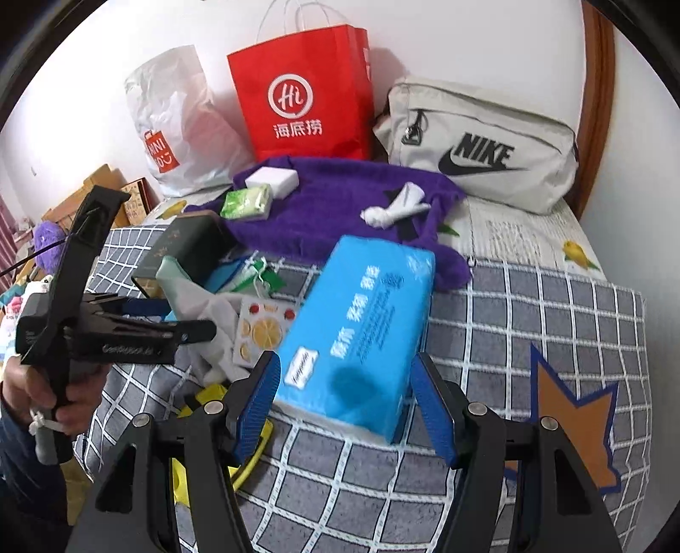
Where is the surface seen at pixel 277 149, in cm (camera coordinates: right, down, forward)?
(-13.1, -26.9, 44.1)

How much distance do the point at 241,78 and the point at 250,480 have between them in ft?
1.863

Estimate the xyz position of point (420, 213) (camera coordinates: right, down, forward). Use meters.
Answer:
(0.097, -0.099, 0.322)

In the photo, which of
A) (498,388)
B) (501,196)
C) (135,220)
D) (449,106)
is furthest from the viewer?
(135,220)

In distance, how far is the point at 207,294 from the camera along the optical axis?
0.220 meters

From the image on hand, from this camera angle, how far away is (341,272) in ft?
0.680

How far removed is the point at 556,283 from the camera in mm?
225

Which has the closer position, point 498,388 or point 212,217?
point 498,388

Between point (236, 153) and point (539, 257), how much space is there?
561mm

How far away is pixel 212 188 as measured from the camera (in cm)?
48.2

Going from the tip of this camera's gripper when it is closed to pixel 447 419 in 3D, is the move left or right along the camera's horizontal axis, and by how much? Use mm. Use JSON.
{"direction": "right", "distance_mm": 31}

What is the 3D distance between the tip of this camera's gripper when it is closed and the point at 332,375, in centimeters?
2.9

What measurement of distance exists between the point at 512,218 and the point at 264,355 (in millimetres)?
386

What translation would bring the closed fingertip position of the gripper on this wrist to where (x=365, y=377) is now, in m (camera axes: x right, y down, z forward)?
(0.011, 0.015, 0.020)

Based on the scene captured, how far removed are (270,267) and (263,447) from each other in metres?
0.197

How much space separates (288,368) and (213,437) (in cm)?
10.0

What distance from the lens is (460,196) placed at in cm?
34.9

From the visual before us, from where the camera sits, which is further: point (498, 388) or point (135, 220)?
point (135, 220)

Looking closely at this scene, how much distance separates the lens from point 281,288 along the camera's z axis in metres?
0.277

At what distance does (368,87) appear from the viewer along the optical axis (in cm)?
36.7

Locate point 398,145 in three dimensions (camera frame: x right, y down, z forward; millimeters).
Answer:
(85, -230, 366)

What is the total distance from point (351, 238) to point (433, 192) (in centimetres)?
15.7

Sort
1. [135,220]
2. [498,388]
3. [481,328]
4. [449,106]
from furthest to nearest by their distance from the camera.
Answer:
1. [135,220]
2. [449,106]
3. [481,328]
4. [498,388]

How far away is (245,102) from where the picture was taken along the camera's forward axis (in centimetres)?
37.0

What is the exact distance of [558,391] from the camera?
167 millimetres

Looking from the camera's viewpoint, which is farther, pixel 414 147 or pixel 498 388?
pixel 414 147

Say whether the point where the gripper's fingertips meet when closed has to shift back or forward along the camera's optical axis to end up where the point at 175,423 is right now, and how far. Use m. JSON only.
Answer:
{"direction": "back", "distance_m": 0.063}
